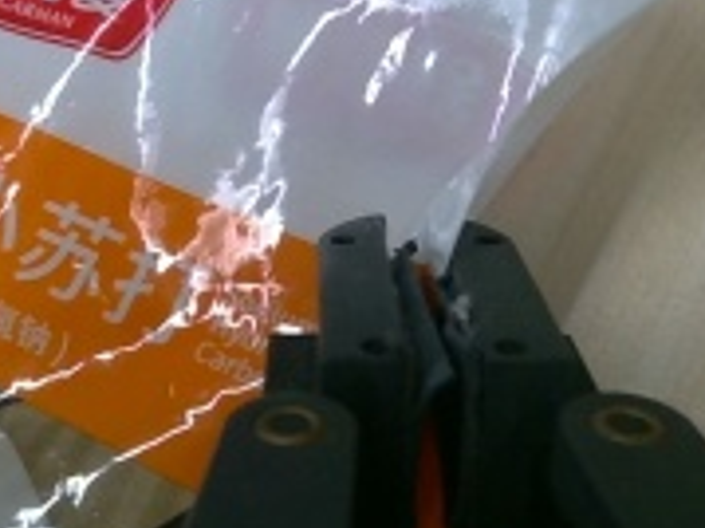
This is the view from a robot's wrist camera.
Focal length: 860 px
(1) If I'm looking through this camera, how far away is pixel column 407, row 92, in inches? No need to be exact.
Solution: Depth: 4 in.
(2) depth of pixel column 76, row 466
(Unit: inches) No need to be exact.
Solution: I'd say 5 in.
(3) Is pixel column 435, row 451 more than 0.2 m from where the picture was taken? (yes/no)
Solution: no
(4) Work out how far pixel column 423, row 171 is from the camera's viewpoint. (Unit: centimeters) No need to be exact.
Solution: Roughly 11 cm.
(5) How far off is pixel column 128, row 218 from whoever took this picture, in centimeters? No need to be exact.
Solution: 12 cm or so.
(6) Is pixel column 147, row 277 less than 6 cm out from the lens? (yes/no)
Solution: no
